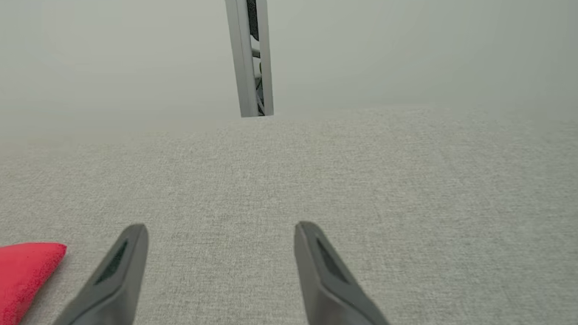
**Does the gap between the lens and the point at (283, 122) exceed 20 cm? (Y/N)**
Y

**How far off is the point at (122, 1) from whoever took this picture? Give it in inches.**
Around 24.0 in.

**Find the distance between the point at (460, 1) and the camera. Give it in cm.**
About 63.0 cm.

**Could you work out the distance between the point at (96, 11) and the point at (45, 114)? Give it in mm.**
That's roughly 249 mm.

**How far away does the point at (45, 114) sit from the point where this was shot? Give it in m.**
It's about 0.694 m away.

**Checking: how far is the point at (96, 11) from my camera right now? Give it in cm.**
Around 61.3 cm.

